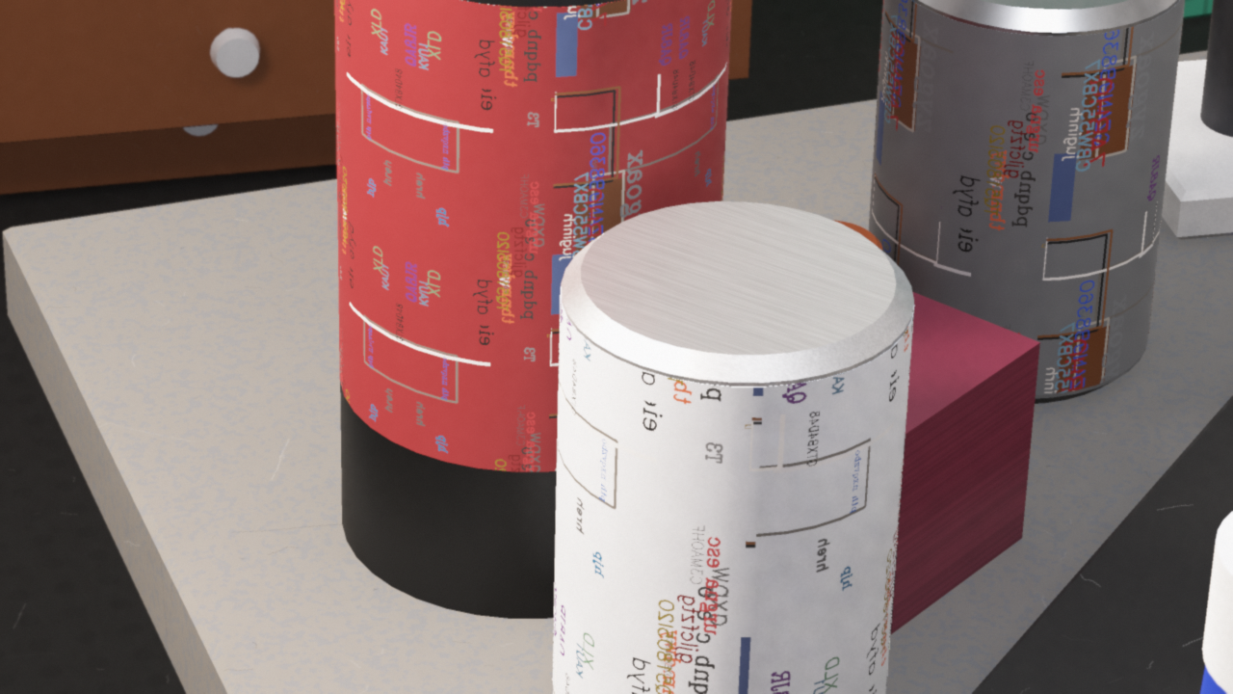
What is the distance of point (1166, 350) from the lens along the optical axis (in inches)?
39.59

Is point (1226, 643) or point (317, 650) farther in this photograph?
point (317, 650)

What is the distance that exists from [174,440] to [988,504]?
20.3cm

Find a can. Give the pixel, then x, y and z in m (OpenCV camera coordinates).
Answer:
[729, 455], at (0.023, 0.022, 0.786)

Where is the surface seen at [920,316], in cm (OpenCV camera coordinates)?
(7.1, -0.7, 90.8)

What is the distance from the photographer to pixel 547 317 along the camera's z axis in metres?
0.851

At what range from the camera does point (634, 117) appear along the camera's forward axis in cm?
83.3

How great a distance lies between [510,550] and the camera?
2.893 feet

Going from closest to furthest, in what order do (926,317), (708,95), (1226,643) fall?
1. (1226,643)
2. (708,95)
3. (926,317)

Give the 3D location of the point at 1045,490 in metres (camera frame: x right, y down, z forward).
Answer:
(0.105, 0.035, 0.945)

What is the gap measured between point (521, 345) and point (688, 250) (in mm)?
56

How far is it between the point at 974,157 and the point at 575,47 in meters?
0.158

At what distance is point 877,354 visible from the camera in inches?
31.08

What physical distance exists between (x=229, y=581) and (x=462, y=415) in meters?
0.077

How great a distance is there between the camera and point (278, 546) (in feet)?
3.003

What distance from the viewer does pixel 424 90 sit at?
0.830 m

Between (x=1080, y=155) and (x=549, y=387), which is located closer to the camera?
(x=549, y=387)

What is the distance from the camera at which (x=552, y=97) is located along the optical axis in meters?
0.824
